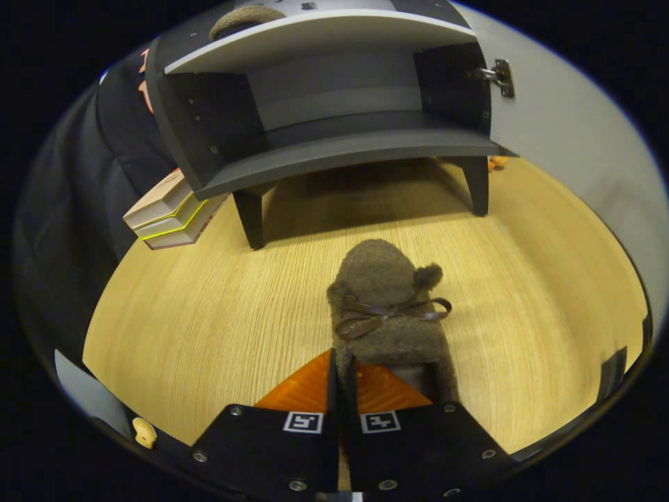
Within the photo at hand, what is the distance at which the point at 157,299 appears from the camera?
0.932 feet

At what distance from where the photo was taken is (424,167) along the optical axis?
38.4 centimetres

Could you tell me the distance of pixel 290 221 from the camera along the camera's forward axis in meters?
0.339

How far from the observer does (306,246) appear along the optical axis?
0.292m

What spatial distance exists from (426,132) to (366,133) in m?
0.077

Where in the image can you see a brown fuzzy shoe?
[388, 307]

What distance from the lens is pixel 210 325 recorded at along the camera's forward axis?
0.762 feet

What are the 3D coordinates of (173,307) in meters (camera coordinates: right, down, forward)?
(-0.237, 0.092, 0.264)

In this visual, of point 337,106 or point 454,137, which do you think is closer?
point 454,137

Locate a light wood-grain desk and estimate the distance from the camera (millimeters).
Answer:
(201, 321), 238 millimeters

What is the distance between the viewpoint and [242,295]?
25.5 centimetres

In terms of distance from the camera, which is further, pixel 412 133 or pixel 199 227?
pixel 199 227

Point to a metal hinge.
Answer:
(501, 77)

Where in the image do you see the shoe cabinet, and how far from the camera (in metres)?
(334, 150), 0.213 metres

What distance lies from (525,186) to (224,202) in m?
0.615

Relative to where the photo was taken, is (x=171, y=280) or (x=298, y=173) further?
(x=171, y=280)

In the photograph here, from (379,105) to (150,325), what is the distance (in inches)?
24.80

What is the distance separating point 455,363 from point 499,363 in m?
0.045

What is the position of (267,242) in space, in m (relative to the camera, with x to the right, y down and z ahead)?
(-0.095, -0.014, 0.315)

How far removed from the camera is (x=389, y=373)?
0.103m

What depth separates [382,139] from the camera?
22.3 cm
